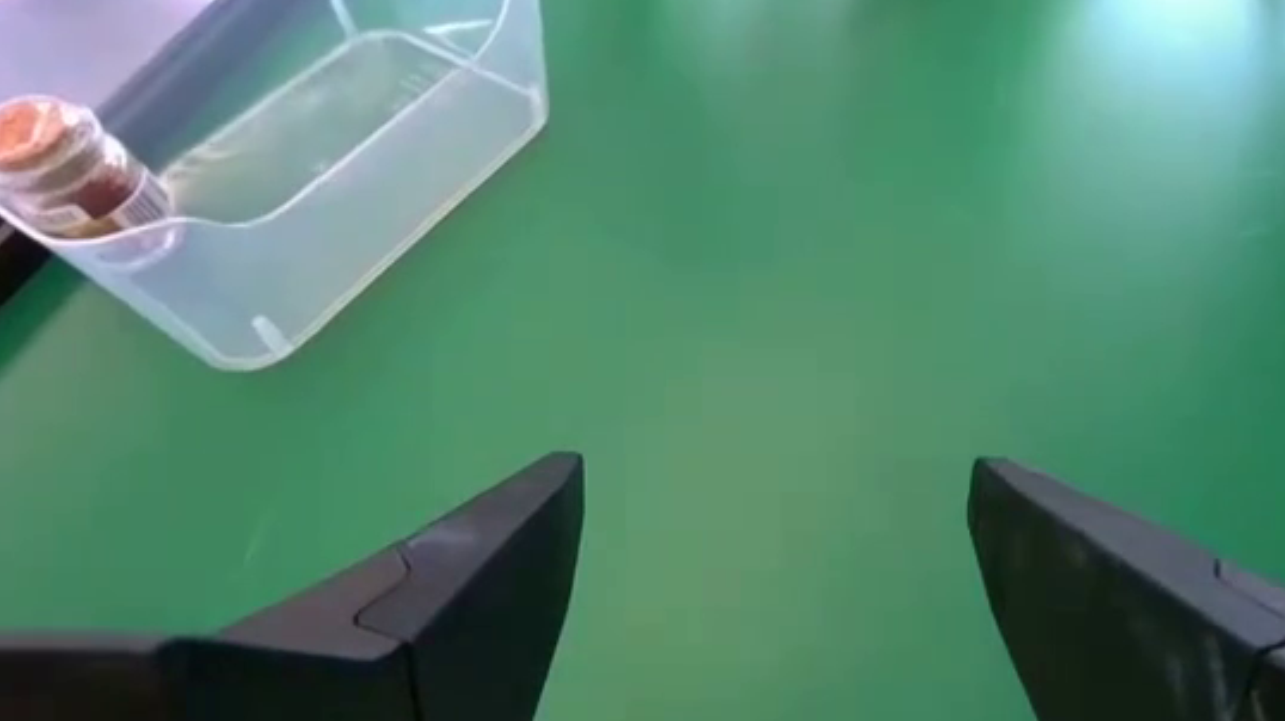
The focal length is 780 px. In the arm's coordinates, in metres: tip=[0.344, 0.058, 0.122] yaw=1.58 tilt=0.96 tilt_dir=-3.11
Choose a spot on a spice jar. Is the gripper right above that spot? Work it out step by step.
Spice jar: at (63, 173)
Where the gripper would land: (759, 690)
Error right in the image ≈ -0.235 m
Error up in the image ≈ 0.153 m
Image right, in the arm's axes = (cos(yaw), sin(yaw)) = (cos(1.58), sin(1.58)) = (-0.009, 1.000)
Image up, in the arm's axes = (-sin(yaw), cos(yaw)) = (-1.000, -0.009)
Move = error right * image right + error up * image up = -0.235 * (-0.009, 1.000) + 0.153 * (-1.000, -0.009) = (-0.151, -0.236) m
Target = tip + move = (0.344, 0.058) + (-0.151, -0.236) = (0.193, -0.178) m
Length of the move = sqrt((-0.151)^2 + (-0.236)^2) = 0.280 m
Lined up (within 0.02 m)? 0.280 >= 0.02, so no
